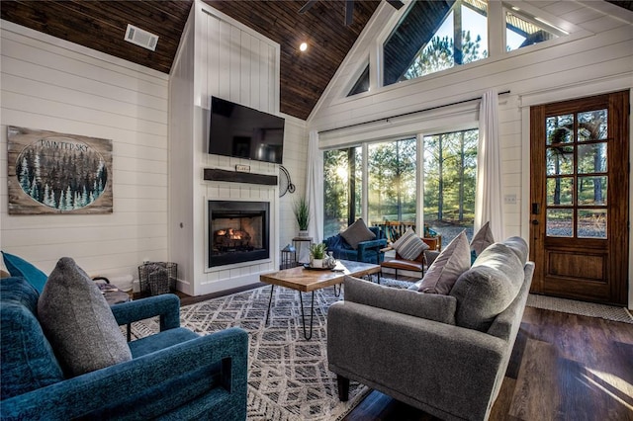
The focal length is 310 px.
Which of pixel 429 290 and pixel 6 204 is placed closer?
pixel 429 290

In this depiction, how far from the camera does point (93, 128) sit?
3.73 m

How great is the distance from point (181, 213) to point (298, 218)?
2.48 m

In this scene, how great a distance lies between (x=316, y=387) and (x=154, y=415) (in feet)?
3.64

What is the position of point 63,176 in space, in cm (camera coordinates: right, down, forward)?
(-285, -39, 347)

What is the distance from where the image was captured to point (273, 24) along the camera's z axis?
4.56 m

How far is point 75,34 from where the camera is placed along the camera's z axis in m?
3.52

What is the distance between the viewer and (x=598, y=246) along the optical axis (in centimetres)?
358

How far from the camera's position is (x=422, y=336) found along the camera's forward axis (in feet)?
4.58

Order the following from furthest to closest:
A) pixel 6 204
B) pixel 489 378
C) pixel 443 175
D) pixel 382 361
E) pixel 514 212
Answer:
1. pixel 443 175
2. pixel 514 212
3. pixel 6 204
4. pixel 382 361
5. pixel 489 378

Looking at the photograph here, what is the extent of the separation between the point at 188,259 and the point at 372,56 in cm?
451

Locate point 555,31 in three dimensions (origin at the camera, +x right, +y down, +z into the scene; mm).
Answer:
(2987, -2245, 3844)

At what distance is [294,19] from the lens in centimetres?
460

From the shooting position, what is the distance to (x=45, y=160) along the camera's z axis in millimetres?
3361

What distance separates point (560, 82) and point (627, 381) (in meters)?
3.33

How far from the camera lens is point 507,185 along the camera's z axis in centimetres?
411

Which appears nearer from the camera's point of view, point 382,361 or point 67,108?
point 382,361

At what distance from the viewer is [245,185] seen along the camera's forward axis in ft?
14.9

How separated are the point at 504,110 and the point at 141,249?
17.2ft

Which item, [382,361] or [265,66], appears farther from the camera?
[265,66]

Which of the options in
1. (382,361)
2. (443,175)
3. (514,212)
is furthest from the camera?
(443,175)

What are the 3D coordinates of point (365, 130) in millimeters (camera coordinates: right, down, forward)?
(877, -1426, 5504)

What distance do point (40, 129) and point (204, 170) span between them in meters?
1.71
